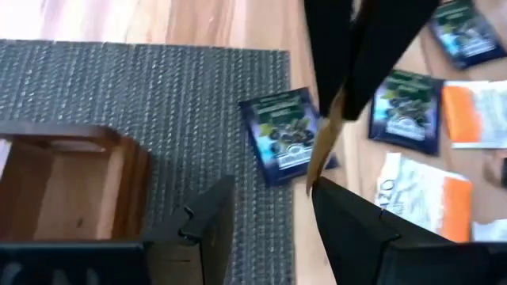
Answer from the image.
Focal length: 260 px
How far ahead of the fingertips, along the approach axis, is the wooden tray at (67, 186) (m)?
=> 0.071 meters.
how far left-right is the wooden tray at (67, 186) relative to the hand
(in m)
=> Left: 0.150 meters.
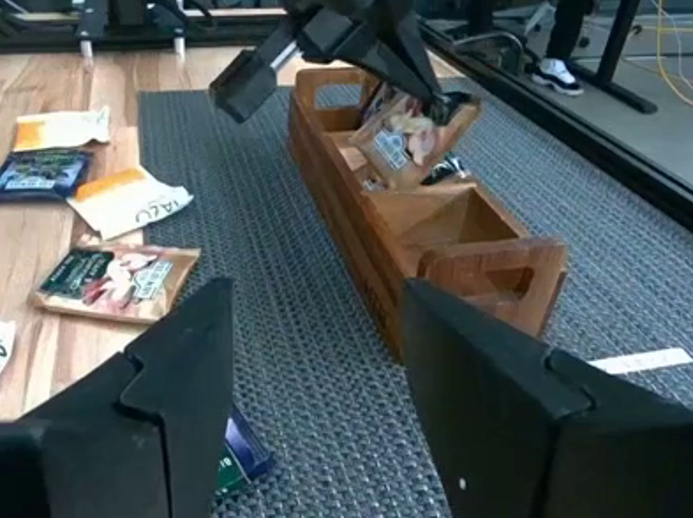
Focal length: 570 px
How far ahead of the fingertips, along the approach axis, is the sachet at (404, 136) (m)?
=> 0.238 meters.
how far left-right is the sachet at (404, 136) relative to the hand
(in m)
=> Right: 0.070 meters.
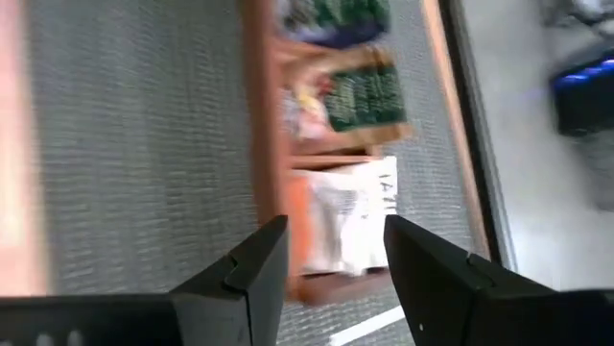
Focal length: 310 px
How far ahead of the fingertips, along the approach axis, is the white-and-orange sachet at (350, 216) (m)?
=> 0.085 meters.
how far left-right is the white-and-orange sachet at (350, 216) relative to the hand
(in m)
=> Right: 0.015 meters.
